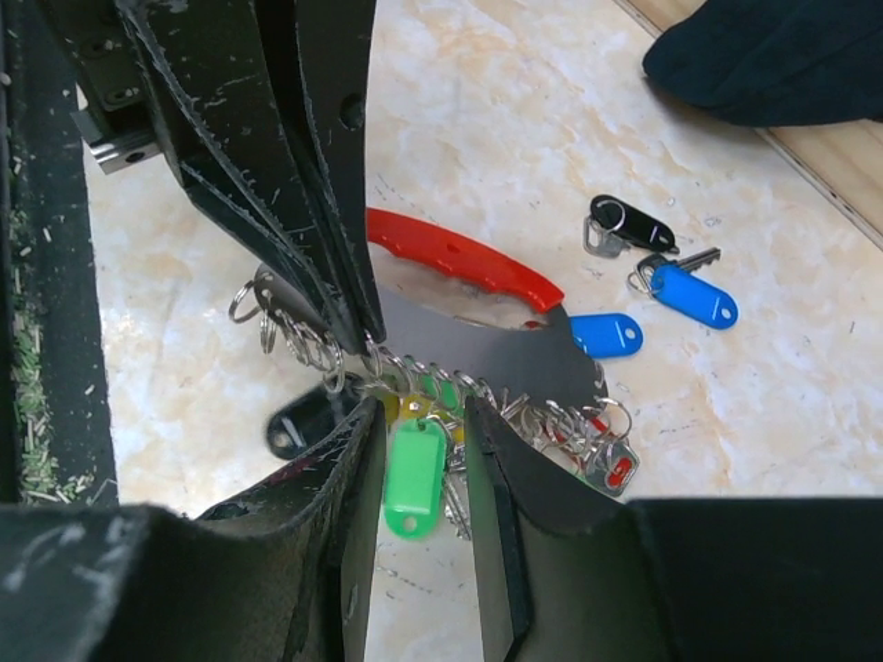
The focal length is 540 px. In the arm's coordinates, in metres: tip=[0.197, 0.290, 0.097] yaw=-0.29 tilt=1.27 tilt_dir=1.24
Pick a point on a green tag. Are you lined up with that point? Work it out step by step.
Green tag: at (415, 472)
Spot straight below the gripper: (401, 458)
Gap right in the image: about 0.006 m
Gap up in the image: about -0.006 m
Image right, in the arm's axes = (cos(yaw), sin(yaw)) = (cos(-0.29), sin(-0.29)) = (0.958, -0.286)
Image up, in the arm's axes = (-sin(yaw), cos(yaw)) = (0.286, 0.958)
Move = gap right * image right + gap up * image up = 0.006 * (0.958, -0.286) + (-0.006) * (0.286, 0.958) = (0.004, -0.007) m
Target = tip + move = (0.197, 0.290) + (0.004, -0.007) = (0.201, 0.283) m
Length of the move = sqrt(0.004^2 + (-0.007)^2) = 0.008 m
Lined up (within 0.02 m)? 0.008 < 0.02, so yes
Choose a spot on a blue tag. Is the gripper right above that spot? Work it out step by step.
Blue tag: at (707, 304)
Spot straight below the gripper: (401, 458)
Gap right in the image: about 0.152 m
Gap up in the image: about 0.082 m
Image right, in the arm's axes = (cos(yaw), sin(yaw)) = (cos(-0.29), sin(-0.29)) = (0.958, -0.286)
Image up, in the arm's axes = (-sin(yaw), cos(yaw)) = (0.286, 0.958)
Move = gap right * image right + gap up * image up = 0.152 * (0.958, -0.286) + 0.082 * (0.286, 0.958) = (0.169, 0.035) m
Target = tip + move = (0.197, 0.290) + (0.169, 0.035) = (0.366, 0.325) m
Length of the move = sqrt(0.169^2 + 0.035^2) = 0.173 m
Lined up (within 0.02 m)? 0.173 >= 0.02, so no
